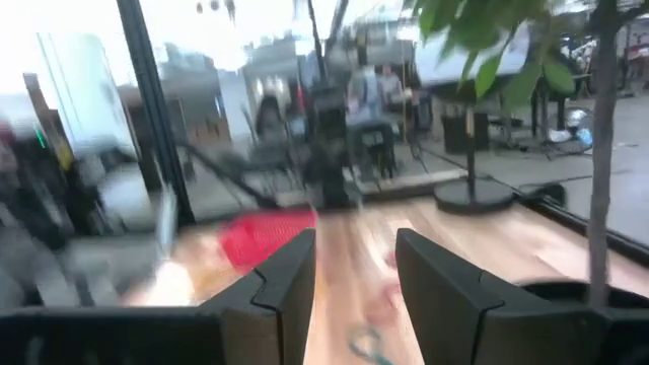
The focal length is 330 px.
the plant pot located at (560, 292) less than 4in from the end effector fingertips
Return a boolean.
False
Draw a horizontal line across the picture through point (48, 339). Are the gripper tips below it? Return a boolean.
False
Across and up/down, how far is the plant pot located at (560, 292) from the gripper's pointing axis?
7.0in to the right; 4.6in down
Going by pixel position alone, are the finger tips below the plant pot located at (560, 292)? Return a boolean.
False
